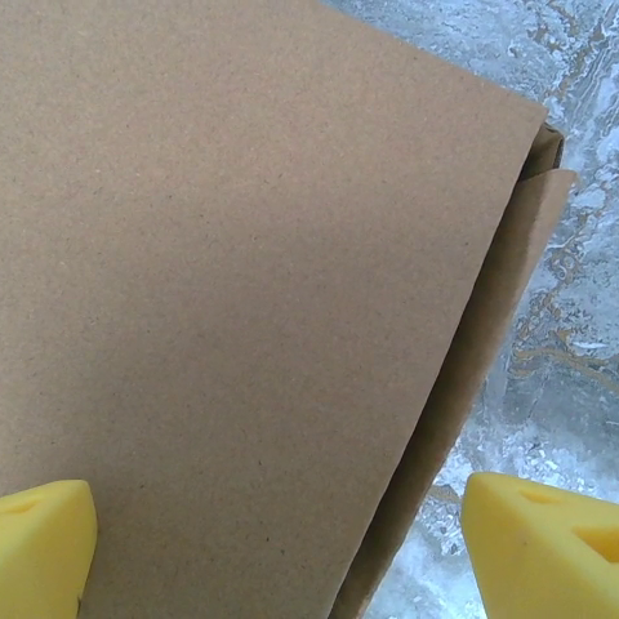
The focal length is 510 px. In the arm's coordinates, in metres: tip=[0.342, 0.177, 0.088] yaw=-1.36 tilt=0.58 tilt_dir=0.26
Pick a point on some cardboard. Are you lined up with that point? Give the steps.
Cardboard: pixel (177, 239)
Where the gripper would land: (278, 496)
Offset right in the picture ≈ -0.019 m
Offset up in the picture ≈ 0.050 m
Picture right, in the arm's axes = (cos(yaw), sin(yaw)) = (cos(-1.36), sin(-1.36)) = (0.209, -0.978)
Picture up, in the arm's axes = (-sin(yaw), cos(yaw)) = (0.978, 0.209)
Move = offset right × picture right + offset up × picture up = -0.019 × (0.209, -0.978) + 0.050 × (0.978, 0.209) = (0.045, 0.029) m
Target = tip + move = (0.342, 0.177) + (0.045, 0.029) = (0.387, 0.206) m
Length of the move = √(0.045² + 0.029²) = 0.054 m
Lined up (within 0.02 m)? 0.054 ≥ 0.02, so no
